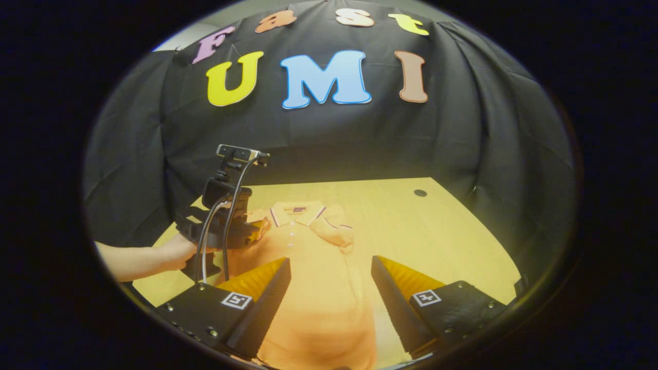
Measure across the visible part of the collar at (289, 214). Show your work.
Actual size: about 15.3 cm
Opposite edges: (271, 215), (321, 213)
Size in pixels = sqrt((321 - 271)^2 + (215 - 213)^2) = 50 px
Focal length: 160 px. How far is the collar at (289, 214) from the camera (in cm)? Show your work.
Depth = focal length * actual size / size in pixels = 160 * 15.3 / 50 = 49.0 cm
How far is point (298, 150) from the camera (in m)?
0.642
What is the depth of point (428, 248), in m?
0.319
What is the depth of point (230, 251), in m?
0.333
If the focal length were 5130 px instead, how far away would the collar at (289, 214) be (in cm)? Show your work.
Depth = focal length * actual size / size in pixels = 5130 * 15.3 / 50 = 1569.8 cm
